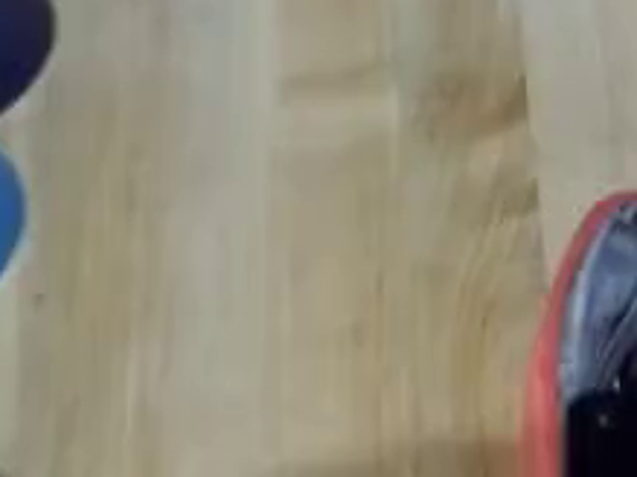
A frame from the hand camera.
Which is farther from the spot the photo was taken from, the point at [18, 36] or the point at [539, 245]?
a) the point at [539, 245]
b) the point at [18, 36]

b

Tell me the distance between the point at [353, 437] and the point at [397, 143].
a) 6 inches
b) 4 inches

b

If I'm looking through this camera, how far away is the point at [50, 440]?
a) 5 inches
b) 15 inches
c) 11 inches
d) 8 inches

b

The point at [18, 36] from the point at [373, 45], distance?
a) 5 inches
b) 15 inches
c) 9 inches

a

